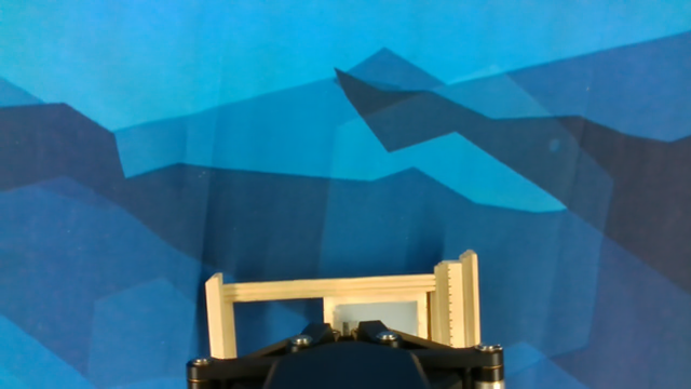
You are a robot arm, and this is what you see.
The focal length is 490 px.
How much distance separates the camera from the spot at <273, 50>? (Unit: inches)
around 10.3 inches
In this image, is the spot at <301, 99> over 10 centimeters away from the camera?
yes
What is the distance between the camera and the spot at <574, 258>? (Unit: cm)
around 29.3 centimeters
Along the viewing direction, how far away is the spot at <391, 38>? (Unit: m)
around 0.267 meters
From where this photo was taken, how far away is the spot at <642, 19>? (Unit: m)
around 0.276 meters
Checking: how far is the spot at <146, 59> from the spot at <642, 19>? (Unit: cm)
around 27.6 centimeters
